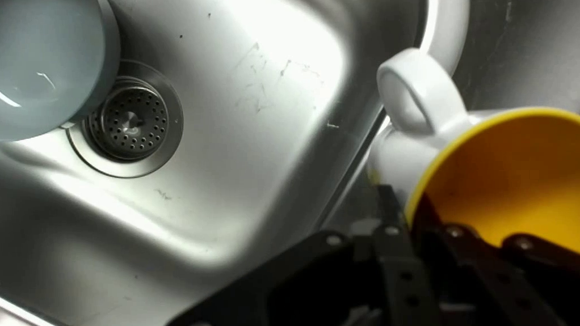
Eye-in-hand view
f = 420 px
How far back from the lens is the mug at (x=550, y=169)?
16.7 cm
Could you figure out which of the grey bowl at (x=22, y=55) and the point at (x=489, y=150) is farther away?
The grey bowl at (x=22, y=55)
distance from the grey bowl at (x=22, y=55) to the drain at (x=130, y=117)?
11.6 cm
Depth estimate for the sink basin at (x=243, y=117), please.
42.5 cm
